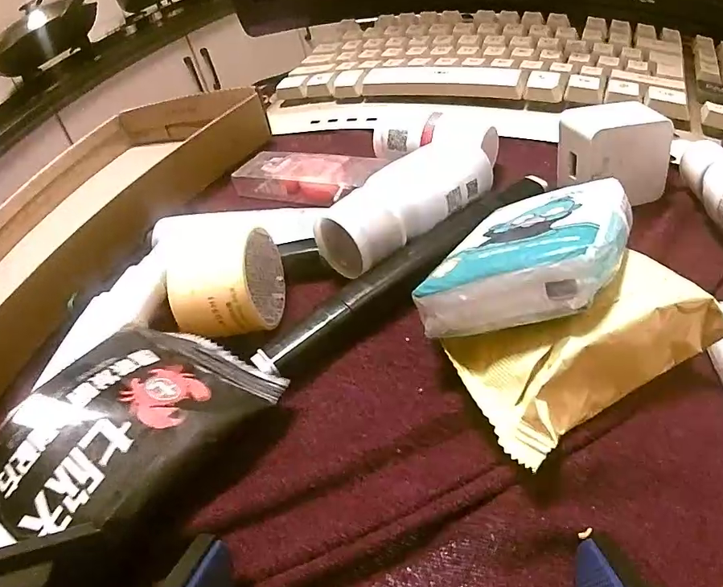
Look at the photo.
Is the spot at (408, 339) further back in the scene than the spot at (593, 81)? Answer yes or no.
No
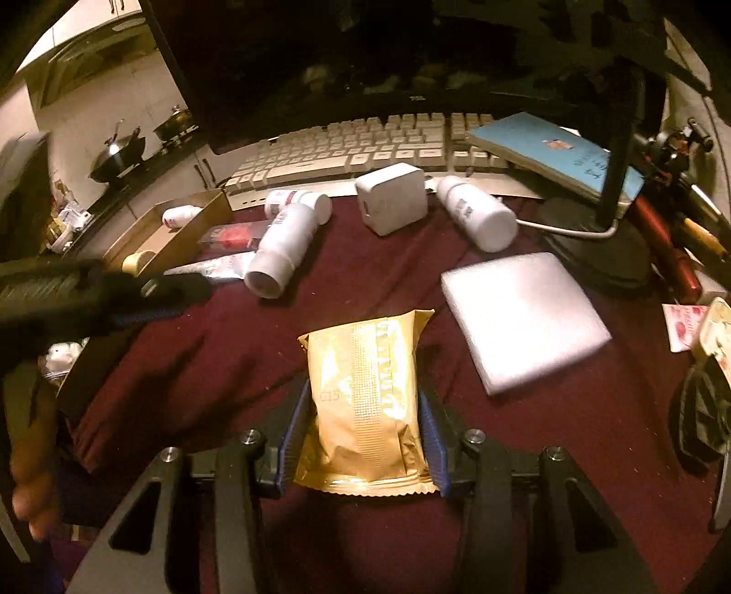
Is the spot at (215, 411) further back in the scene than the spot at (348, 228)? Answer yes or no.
No
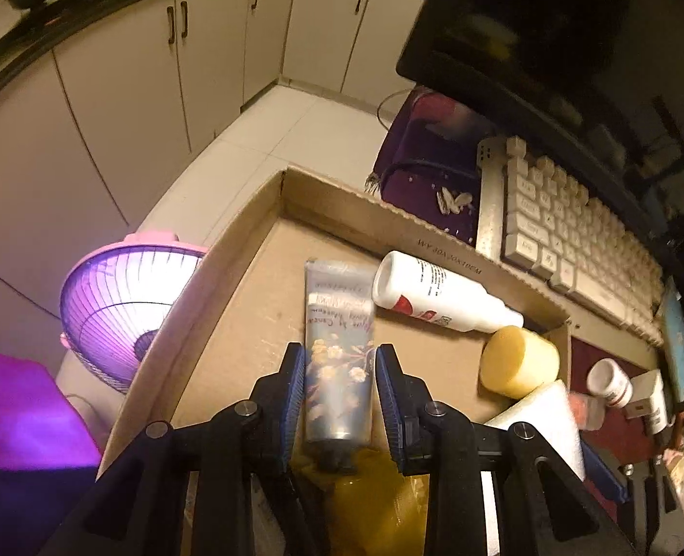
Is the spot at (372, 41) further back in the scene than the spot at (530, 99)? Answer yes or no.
Yes
